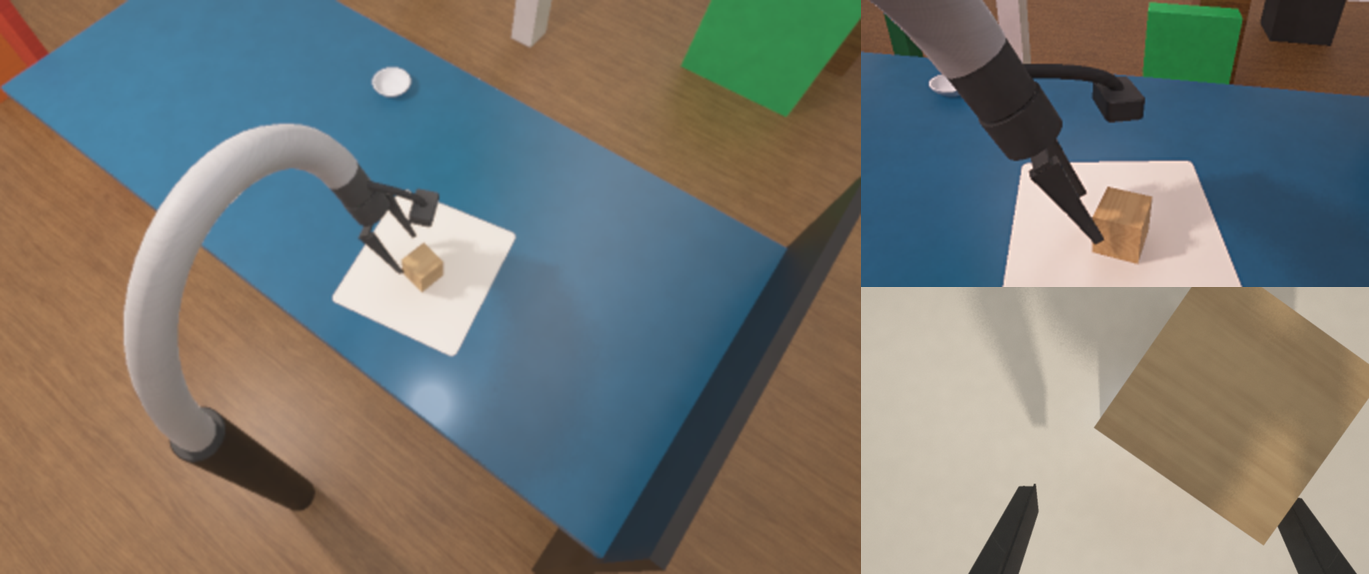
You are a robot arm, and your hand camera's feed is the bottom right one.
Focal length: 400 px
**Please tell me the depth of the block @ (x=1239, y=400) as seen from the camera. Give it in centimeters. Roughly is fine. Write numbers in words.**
Ten centimetres.

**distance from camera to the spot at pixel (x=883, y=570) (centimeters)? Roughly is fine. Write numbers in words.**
Sixteen centimetres.

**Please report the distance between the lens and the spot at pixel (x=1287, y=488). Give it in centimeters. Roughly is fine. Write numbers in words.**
Ten centimetres.

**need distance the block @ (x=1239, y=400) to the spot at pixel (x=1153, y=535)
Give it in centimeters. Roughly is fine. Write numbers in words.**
Eight centimetres.

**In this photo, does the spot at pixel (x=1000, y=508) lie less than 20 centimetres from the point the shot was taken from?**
Yes.

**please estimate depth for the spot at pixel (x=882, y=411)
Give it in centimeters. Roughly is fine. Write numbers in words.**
Sixteen centimetres.

